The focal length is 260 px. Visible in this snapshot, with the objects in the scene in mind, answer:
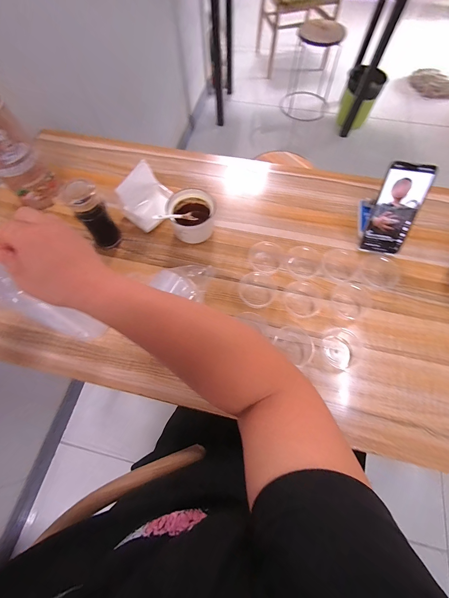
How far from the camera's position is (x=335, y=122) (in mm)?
1797

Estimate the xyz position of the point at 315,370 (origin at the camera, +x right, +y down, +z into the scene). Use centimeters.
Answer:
(15.3, 12.1, 43.7)

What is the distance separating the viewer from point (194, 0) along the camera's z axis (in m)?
1.40

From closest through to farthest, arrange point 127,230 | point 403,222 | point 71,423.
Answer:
point 403,222 < point 127,230 < point 71,423

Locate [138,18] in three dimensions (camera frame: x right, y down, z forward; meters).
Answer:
(-0.366, -1.197, 1.105)

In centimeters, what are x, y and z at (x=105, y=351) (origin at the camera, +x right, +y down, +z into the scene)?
(-21.4, 9.5, 46.7)

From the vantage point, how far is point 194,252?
1.795 feet

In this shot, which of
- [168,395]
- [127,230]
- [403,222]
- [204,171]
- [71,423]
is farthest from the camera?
[71,423]

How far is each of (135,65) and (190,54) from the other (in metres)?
0.46

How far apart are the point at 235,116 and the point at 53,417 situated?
2.07 meters

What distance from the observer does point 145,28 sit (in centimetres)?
115.2

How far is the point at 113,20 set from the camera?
1.01m

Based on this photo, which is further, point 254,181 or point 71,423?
point 71,423

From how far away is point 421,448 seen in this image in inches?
15.81

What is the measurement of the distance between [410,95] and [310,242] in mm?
2362

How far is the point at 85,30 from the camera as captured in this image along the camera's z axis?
91.6 cm

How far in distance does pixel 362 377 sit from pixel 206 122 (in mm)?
1952

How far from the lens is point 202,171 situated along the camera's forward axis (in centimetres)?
63.7

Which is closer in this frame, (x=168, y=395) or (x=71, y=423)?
(x=168, y=395)

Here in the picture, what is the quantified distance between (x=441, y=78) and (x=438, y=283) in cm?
242.3

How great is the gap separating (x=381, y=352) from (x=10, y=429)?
1.04 m

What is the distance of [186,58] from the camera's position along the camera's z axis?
4.675 ft
